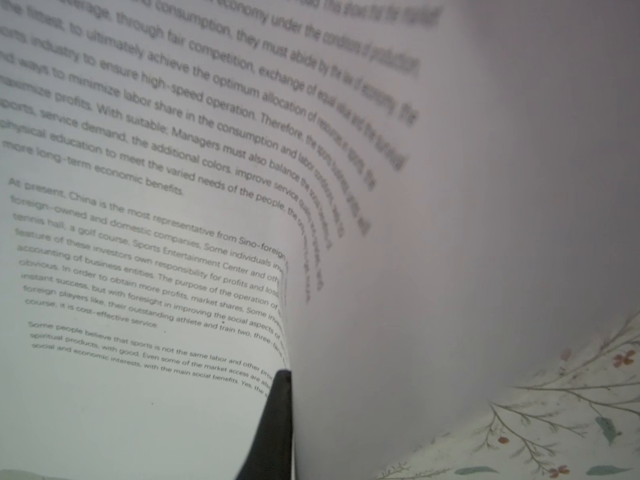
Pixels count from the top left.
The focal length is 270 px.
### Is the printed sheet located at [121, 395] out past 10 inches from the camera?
No.

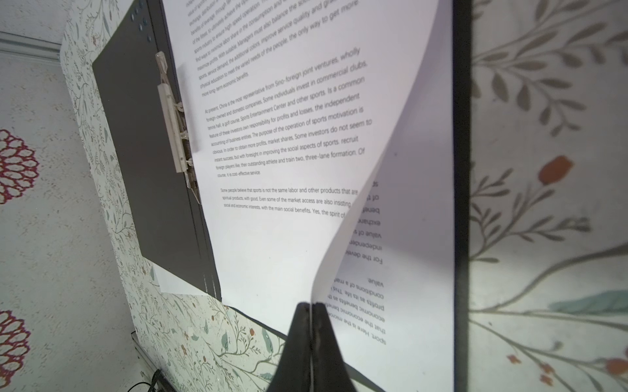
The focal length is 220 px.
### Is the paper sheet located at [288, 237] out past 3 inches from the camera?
Yes.

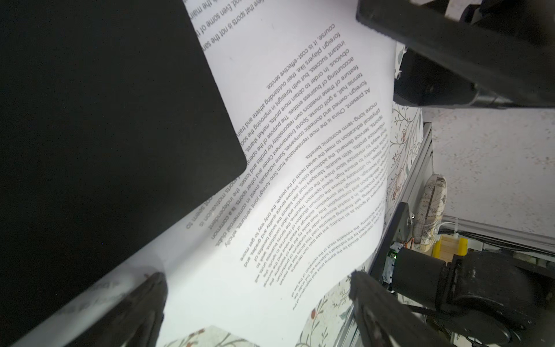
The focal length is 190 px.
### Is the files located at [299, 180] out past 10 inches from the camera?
No.

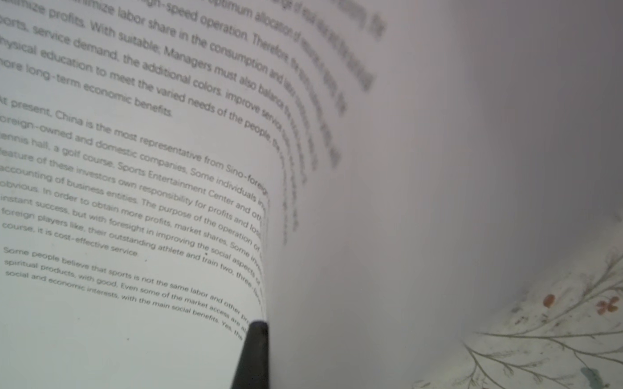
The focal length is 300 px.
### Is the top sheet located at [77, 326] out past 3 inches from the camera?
Yes.

